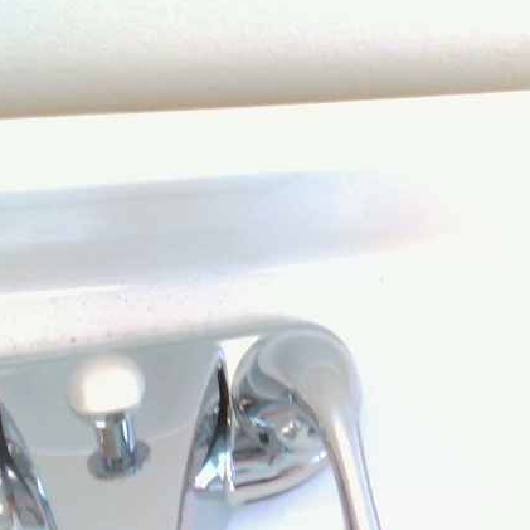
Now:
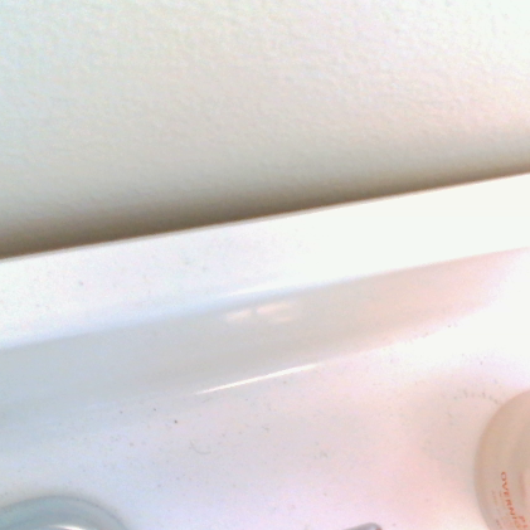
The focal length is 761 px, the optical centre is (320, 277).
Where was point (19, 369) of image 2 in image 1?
[286, 210]
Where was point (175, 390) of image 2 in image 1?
[384, 254]
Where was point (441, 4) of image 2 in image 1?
out of view
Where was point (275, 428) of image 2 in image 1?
[459, 295]
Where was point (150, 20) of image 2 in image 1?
out of view
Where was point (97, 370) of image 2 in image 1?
[334, 224]
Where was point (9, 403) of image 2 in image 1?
[267, 242]
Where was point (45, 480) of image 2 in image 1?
[285, 307]
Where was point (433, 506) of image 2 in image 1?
out of view
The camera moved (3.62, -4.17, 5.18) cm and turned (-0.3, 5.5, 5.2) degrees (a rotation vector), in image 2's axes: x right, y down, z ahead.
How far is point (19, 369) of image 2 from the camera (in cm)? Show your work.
Match in image 1: (286, 210)
Lens distortion: small
Corrected for the turn = (286, 210) rotated by (0.3, -5.5, -5.2) degrees = (206, 212)
Disparity in x = 206 − 19 = 187 px
Pixels from centre = 206 − 320 = -114 px
Depth = (focal length × move right − pixels from centre × move ahead) / disparity = (761 × 3.62 − (-114) × 5.18) / 187 = (2754.82 − (-590.52)) / 187 = 3345.34 / 187 = 17.9 cm
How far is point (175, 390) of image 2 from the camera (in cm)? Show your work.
Match in image 1: (384, 254)
Lens distortion: small
Corrected for the turn = (384, 254) rotated by (0.3, -5.5, -5.2) degrees = (308, 248)
Disparity in y = 248 − 390 = -142 px
Pixels from centre = 248 − 277 = -29 px
Depth = (focal length × move down − pixels from centre × move ahead) / disparity = (761 × (-4.17) − (-29) × 5.18) / (-142) = (-3173.37 − (-150.22)) / (-142) = -3023.15 / (-142) = 21.3 cm
